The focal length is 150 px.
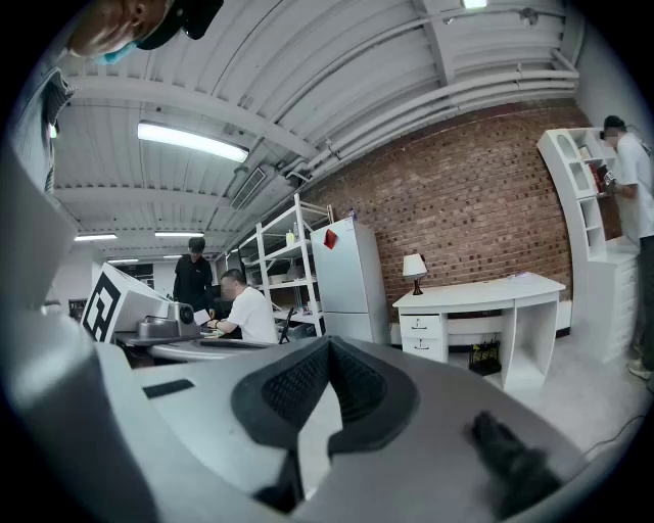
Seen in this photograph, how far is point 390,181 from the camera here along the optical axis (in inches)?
65.65

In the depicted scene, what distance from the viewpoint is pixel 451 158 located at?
4.001ft

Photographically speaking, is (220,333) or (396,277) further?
(396,277)

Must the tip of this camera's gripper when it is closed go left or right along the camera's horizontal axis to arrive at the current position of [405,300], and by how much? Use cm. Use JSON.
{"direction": "right", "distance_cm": 64.5}

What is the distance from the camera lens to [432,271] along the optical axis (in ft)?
4.708

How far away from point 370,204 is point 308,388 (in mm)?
2008

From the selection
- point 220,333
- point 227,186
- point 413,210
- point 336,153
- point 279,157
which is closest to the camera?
point 220,333

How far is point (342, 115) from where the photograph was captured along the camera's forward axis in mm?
1522

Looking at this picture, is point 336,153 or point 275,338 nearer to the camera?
point 275,338

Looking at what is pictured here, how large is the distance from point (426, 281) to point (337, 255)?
3.223 ft

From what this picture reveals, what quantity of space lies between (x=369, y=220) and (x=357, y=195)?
0.389 metres

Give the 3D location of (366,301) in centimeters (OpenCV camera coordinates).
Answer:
(32.5, 35.3, 127.7)

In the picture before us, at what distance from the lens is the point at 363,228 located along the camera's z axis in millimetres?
1508

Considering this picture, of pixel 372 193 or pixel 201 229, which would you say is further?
pixel 201 229

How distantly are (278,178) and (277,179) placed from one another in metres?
0.022

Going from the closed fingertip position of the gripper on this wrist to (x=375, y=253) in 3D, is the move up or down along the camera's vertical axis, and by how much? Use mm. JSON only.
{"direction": "up", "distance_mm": 123}

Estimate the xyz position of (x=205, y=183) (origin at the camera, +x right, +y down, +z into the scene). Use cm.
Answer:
(-217.6, -137.4, 220.1)

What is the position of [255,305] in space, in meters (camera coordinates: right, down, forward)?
(-0.585, 0.373, 1.180)

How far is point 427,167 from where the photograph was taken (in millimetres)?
1391

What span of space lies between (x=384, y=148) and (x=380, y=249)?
51.39 inches

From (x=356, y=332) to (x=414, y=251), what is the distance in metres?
1.030

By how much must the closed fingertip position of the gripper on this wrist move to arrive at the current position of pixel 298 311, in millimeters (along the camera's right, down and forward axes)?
(-373, 614, 1869)

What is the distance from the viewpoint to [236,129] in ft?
4.639

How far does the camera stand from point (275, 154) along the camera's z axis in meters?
2.038

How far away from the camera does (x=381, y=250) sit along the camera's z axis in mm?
1787

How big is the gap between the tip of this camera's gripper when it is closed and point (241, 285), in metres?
1.342

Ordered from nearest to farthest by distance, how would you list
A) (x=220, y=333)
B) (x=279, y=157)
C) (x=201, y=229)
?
(x=220, y=333) < (x=279, y=157) < (x=201, y=229)
